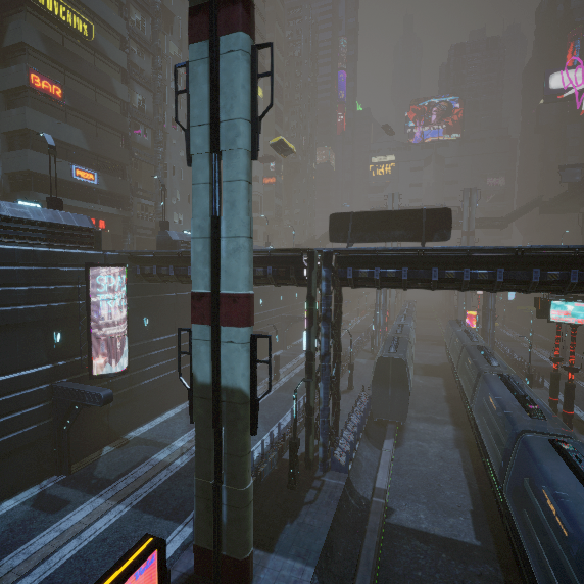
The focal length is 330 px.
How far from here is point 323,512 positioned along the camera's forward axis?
14796 millimetres

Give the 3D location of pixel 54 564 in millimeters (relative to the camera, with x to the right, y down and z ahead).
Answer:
(-8765, 10094, 12385)

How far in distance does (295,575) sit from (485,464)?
11.4 m

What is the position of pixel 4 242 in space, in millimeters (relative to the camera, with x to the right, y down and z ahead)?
(-13321, -2300, 15774)

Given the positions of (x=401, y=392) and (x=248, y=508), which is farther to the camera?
(x=401, y=392)

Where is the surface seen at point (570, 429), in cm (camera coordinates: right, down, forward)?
(1819, 896, 2051)

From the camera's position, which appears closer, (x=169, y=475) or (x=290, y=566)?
(x=290, y=566)

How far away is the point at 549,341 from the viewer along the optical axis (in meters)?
52.2

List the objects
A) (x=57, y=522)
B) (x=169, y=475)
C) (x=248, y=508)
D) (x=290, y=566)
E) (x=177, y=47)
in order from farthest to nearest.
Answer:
(x=177, y=47) > (x=169, y=475) > (x=57, y=522) > (x=290, y=566) > (x=248, y=508)

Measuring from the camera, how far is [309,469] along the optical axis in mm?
17928

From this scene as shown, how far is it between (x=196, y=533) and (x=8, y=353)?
12.1 meters

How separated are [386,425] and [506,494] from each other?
42.5 feet

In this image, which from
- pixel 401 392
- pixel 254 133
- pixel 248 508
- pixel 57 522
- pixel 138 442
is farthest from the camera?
pixel 401 392

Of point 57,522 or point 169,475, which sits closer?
point 57,522

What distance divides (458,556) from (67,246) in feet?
81.8

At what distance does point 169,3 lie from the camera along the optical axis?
41636 millimetres

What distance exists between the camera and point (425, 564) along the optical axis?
13.2 meters

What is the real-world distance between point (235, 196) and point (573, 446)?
15.2 metres

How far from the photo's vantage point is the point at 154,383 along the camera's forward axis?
24074mm

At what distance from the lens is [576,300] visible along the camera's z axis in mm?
19793

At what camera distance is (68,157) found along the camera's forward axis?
28028mm

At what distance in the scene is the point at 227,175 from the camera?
34.4 ft

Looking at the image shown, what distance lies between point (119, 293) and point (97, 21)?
26.5m
